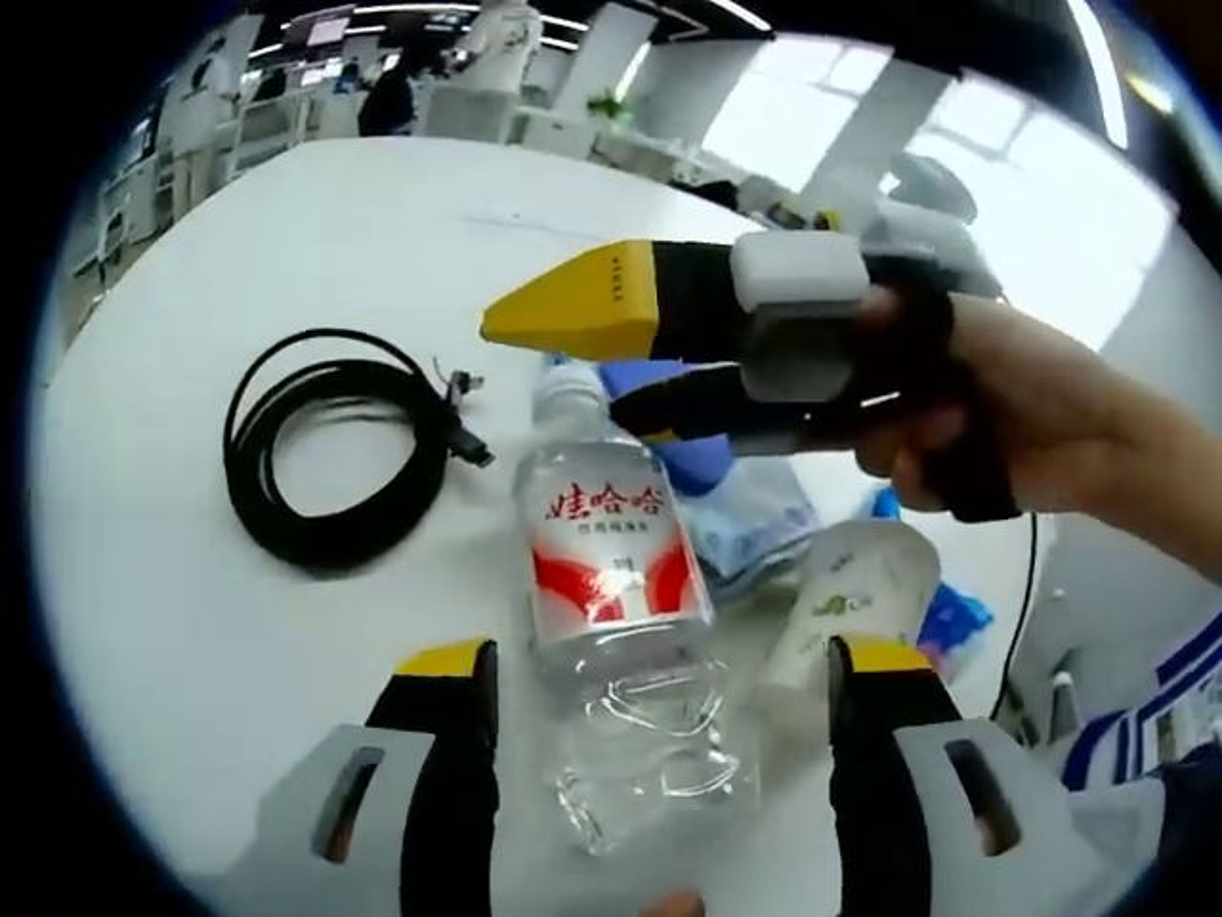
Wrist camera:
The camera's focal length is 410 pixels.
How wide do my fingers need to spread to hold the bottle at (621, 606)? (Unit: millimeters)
I'd put it at 44 mm.

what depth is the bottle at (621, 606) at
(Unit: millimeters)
Depth: 94 mm.

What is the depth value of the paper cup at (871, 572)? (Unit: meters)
I'd say 0.137 m.

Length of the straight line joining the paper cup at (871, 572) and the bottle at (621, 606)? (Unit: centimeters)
About 10.2 cm apart.

